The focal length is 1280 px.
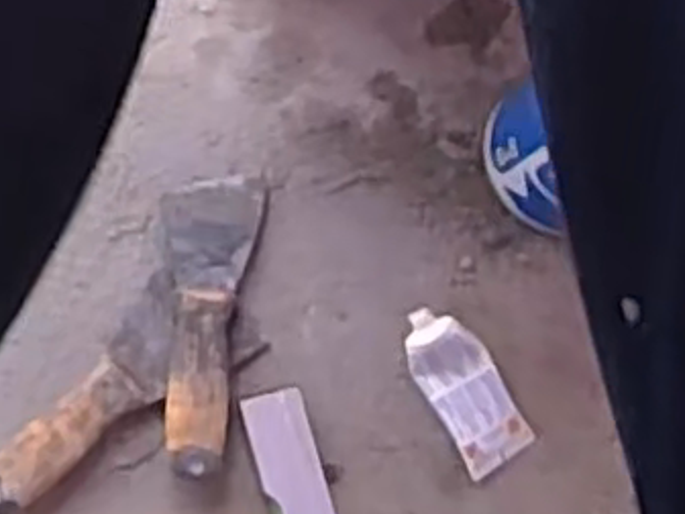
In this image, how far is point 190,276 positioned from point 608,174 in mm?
438

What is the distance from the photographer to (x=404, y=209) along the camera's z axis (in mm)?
759

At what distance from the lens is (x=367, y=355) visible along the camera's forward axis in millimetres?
743

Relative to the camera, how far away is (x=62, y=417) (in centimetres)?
67.6

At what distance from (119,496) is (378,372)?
16.4 centimetres

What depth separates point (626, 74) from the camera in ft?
0.945

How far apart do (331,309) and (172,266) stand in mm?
97

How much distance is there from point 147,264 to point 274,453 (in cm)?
12.9

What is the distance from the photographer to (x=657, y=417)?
292 millimetres

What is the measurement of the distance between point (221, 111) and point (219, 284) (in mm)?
102

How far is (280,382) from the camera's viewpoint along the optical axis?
28.45 inches

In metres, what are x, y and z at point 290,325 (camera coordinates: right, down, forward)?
(-0.030, 0.039, 0.734)

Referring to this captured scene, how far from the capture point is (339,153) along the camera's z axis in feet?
2.473

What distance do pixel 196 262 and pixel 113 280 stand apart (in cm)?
4.9

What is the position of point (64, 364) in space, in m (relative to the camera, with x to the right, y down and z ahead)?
(-0.154, 0.059, 0.700)

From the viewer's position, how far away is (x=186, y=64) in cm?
74.1

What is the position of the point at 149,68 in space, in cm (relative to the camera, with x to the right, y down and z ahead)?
(-11.1, -10.9, 73.6)

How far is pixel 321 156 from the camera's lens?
2.462 ft
